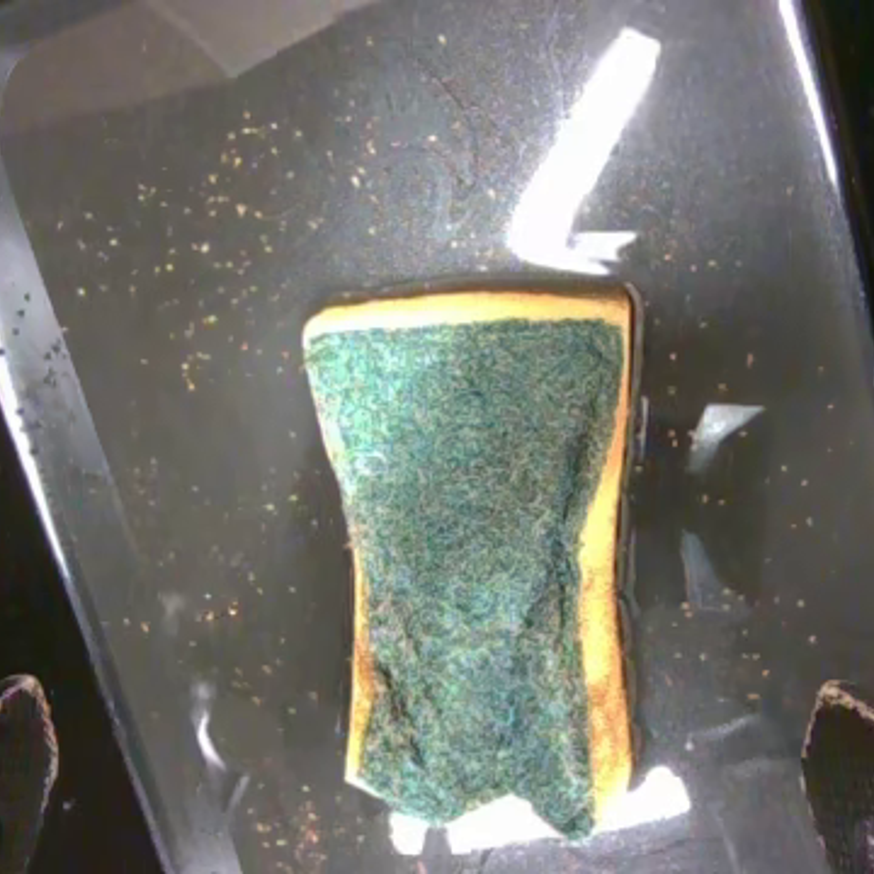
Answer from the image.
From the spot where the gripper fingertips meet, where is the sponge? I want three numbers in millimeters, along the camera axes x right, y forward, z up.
(8, 28, 43)
